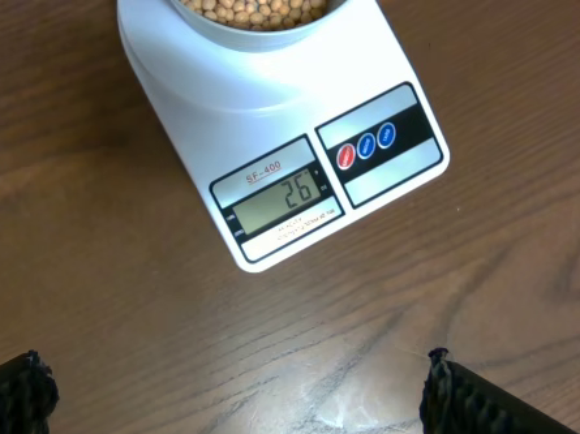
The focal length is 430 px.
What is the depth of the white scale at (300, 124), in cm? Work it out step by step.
True size ≈ 15.2 cm
Edge pixels: (173, 145), (390, 29)
Apparent size = √((390 - 173)² + (145 - 29)²) = 246 px
Distance from the camera = focal length · true size / apparent size = 430 · 15.2 / 246 = 26.6 cm
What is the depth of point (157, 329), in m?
0.269
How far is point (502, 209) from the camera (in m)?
0.283
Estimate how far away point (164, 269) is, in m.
0.271
